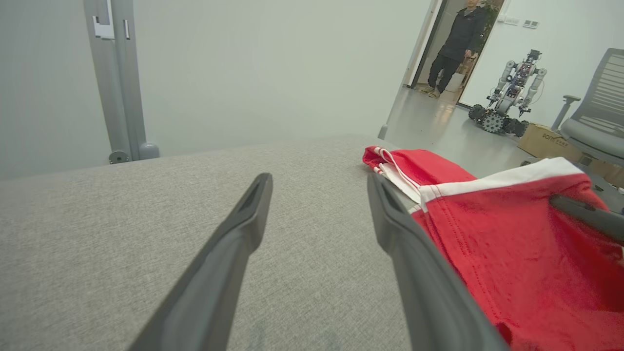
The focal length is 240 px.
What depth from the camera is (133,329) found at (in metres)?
0.133

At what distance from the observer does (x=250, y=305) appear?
0.532ft

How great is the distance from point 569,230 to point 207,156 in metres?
0.406

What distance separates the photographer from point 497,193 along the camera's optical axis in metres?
0.211

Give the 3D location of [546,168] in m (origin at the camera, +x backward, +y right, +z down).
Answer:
(-0.201, 0.202, 0.003)

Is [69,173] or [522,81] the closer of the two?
[69,173]

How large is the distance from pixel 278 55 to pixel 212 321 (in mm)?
703

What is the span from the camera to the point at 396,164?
36.6 cm

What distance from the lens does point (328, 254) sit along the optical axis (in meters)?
0.217

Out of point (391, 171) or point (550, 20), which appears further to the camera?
point (550, 20)

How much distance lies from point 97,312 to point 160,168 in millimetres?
187

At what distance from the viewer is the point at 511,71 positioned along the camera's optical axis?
10.119 ft

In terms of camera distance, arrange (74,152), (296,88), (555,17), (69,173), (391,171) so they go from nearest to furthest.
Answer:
(69,173) → (391,171) → (74,152) → (296,88) → (555,17)

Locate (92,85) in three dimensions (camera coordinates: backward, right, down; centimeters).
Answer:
(-43.8, -42.9, -15.4)

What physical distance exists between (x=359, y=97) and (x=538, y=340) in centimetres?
90.3

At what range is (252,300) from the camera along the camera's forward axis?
0.166 meters

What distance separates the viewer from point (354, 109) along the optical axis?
984 millimetres

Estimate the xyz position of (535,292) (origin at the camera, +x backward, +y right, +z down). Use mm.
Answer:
(-179, 174, 101)

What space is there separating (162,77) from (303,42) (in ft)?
1.282

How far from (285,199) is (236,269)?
0.677ft

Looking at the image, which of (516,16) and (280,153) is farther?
(516,16)

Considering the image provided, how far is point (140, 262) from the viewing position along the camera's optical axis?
0.170 m

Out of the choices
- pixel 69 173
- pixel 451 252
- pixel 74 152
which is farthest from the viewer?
pixel 74 152
